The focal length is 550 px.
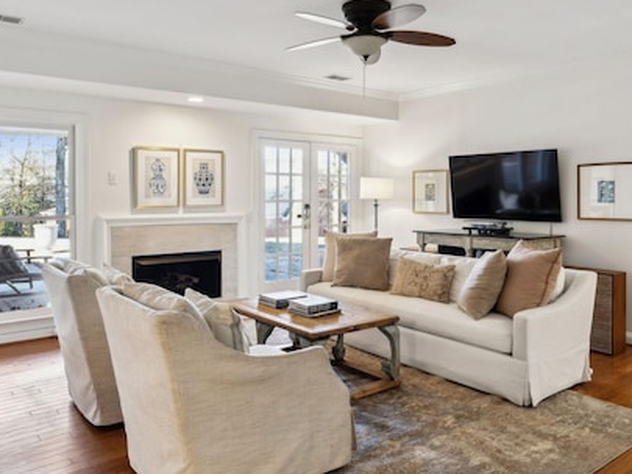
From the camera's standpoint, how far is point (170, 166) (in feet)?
18.4

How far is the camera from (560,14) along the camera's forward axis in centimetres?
374

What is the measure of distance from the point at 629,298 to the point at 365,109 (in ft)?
11.0

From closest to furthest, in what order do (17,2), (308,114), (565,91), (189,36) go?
(17,2)
(189,36)
(565,91)
(308,114)

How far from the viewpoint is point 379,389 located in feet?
11.9

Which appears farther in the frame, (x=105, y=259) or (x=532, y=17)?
(x=105, y=259)

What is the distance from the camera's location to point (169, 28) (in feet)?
13.2

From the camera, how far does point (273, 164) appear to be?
21.4ft

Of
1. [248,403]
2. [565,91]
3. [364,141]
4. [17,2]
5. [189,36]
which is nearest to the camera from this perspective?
[248,403]

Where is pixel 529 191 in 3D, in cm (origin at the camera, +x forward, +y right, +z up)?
(540, 209, 46)

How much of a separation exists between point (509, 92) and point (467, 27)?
1.81 metres

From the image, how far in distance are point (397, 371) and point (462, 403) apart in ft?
1.54

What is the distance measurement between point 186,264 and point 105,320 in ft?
10.9

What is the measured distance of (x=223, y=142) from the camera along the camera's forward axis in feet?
19.7

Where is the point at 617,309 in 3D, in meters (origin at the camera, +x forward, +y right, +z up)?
(4.55, 2.45, -0.59)

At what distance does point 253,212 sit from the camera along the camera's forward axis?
6301 millimetres

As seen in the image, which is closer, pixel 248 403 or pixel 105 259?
pixel 248 403

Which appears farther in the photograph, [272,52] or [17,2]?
[272,52]

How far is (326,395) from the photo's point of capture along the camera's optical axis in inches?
101

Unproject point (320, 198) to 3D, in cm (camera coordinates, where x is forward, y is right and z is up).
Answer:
(702, 5, 50)

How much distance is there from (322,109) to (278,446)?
4.25 meters

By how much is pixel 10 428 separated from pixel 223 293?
3.05 meters

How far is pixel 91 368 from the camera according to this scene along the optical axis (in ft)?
9.95
